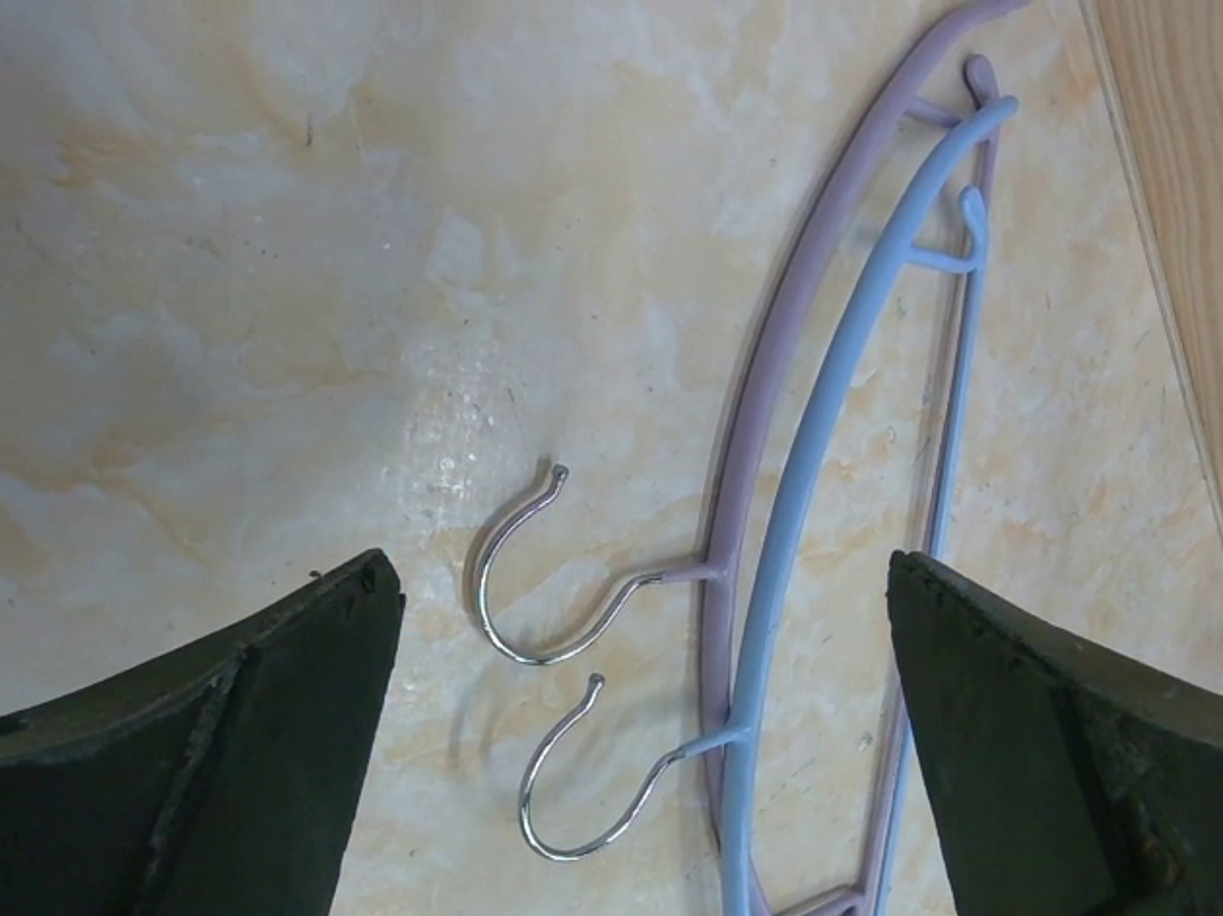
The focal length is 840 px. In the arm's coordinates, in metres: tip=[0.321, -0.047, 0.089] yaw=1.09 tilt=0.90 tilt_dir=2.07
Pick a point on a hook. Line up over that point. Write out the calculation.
Hook: pixel (694, 748)
Spot straight below the gripper: (462, 500)
Error right in the image ≈ 0.068 m
Error up in the image ≈ -0.083 m
Image right, in the arm's axes = (cos(yaw), sin(yaw)) = (cos(1.09), sin(1.09)) = (0.462, 0.887)
Image up, in the arm's axes = (-sin(yaw), cos(yaw)) = (-0.887, 0.462)
Move = error right × image right + error up × image up = 0.068 × (0.462, 0.887) + (-0.083) × (-0.887, 0.462) = (0.105, 0.022) m
Target = tip + move = (0.321, -0.047) + (0.105, 0.022) = (0.426, -0.025) m
Length of the move = √(0.105² + 0.022²) = 0.107 m
Lined up to begin with (within 0.02 m)? 0.107 ≥ 0.02, so no
